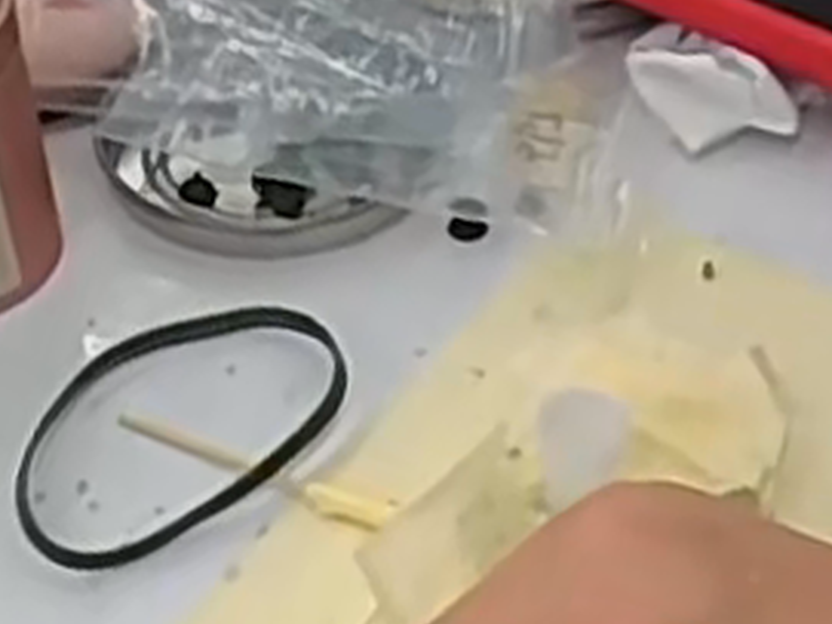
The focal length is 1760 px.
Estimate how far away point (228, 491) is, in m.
0.33
